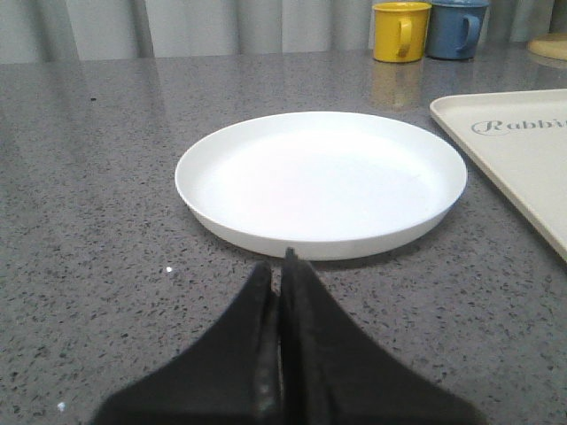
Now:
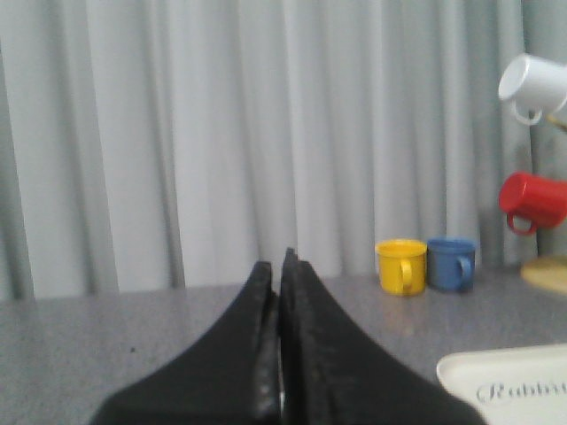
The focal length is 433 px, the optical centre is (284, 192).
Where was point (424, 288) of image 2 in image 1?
[422, 54]
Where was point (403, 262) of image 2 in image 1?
[403, 19]
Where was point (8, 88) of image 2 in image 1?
out of view
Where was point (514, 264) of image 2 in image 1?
[521, 41]
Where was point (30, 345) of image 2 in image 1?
out of view
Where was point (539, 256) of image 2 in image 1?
[550, 32]
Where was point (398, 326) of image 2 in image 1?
[389, 85]
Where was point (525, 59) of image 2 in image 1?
out of view
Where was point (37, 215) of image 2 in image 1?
out of view
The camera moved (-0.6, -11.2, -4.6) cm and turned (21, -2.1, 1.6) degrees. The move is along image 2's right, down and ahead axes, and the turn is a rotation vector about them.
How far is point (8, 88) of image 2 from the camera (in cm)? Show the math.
Same point in image 1: out of view, so can't triangulate
Estimated depth ~ 72.1 cm
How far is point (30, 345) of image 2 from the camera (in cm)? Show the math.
Same point in image 1: out of view, so can't triangulate
Estimated depth ~ 59.2 cm
